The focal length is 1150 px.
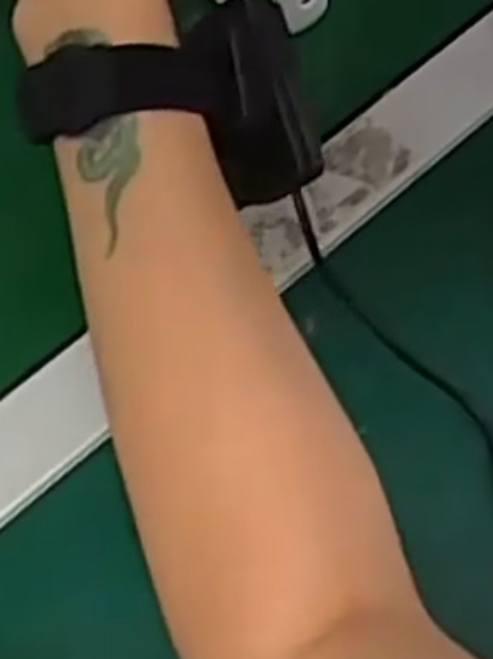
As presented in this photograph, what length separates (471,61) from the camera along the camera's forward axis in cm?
50.5

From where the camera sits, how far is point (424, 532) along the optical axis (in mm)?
414

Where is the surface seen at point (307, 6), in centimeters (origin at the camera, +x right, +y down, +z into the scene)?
(2.8, -15.0, 51.9)

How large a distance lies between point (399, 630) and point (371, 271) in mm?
176

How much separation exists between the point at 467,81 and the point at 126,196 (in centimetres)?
21.1

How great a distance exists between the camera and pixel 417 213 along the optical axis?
1.563 ft

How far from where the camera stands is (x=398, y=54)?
60.6 cm

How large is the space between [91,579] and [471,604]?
135mm

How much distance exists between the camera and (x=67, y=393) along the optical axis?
46.2 centimetres

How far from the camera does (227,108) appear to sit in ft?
1.207

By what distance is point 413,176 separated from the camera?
0.484 m

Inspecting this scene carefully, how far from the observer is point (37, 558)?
17.03 inches

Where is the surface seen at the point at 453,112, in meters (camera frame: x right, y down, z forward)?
(0.091, -0.095, 0.493)

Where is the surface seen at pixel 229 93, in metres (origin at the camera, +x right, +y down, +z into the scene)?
(-0.006, -0.076, 0.367)

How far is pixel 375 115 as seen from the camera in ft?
1.627
